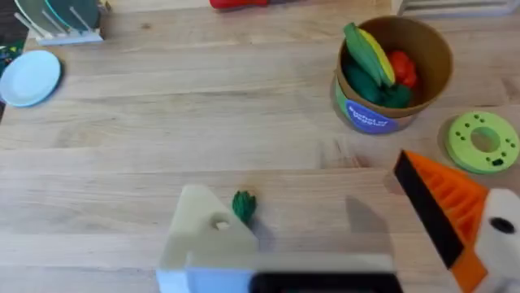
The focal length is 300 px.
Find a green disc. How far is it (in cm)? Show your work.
Location: (483, 145)
Edges: (469, 171), (496, 115)
Apparent size = sqrt((496 - 469)^2 + (171 - 115)^2) = 62 px
Actual size ≈ 8.9 cm
Distance = focal length * actual size / apparent size = 300 * 8.9 / 62 = 43.1 cm
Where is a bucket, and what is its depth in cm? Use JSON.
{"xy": [401, 33], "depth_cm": 40.7}
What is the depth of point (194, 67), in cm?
51.7
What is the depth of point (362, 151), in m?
0.44
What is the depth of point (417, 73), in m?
0.43
